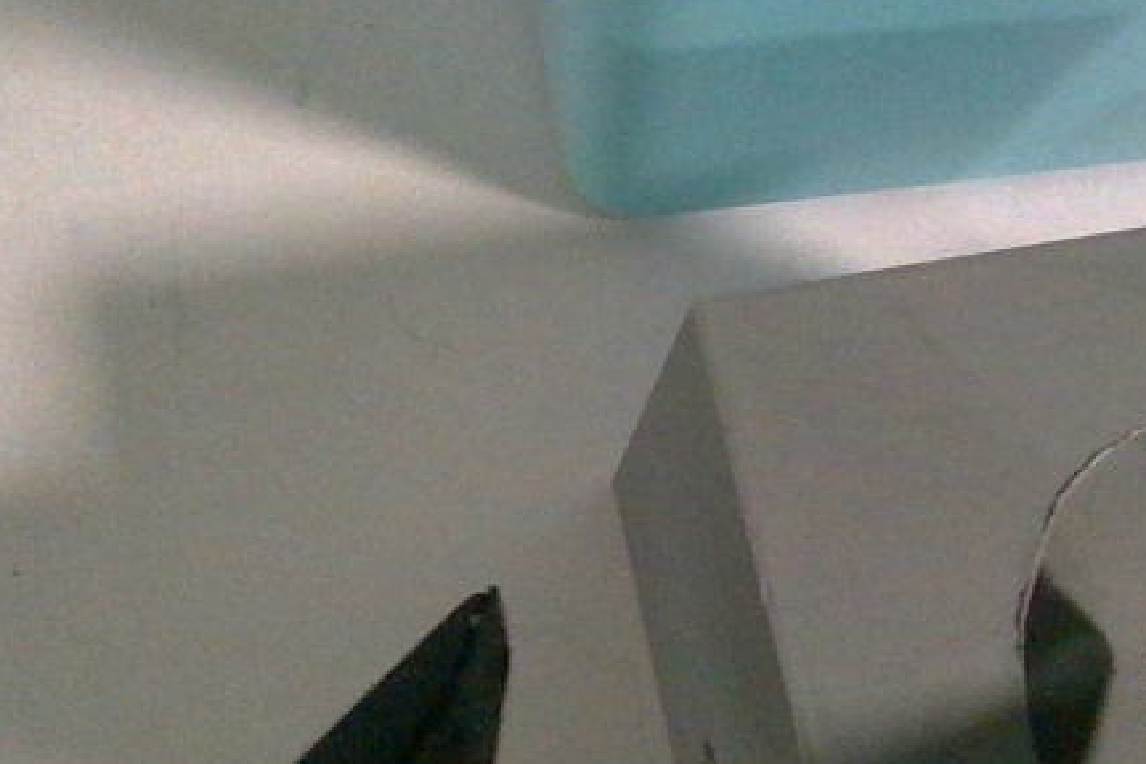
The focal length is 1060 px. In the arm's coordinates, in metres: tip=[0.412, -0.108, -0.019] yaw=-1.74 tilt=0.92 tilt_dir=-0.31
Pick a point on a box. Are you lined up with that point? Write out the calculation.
Box: pixel (921, 497)
Going straight down, the gripper lands at: (805, 604)
Offset right in the image ≈ 0.005 m
Offset up in the image ≈ 0.007 m
Image right, in the arm's axes = (cos(yaw), sin(yaw)) = (cos(-1.74), sin(-1.74)) = (-0.168, -0.986)
Image up, in the arm's axes = (-sin(yaw), cos(yaw)) = (0.986, -0.168)
Move = offset right × image right + offset up × image up = 0.005 × (-0.168, -0.986) + 0.007 × (0.986, -0.168) = (0.006, -0.006) m
Goal = tip + move = (0.412, -0.108) + (0.006, -0.006) = (0.418, -0.114) m
Distance to move = √(0.006² + (-0.006)²) = 0.008 m
Lined up (within 0.02 m)? 0.008 < 0.02, so yes
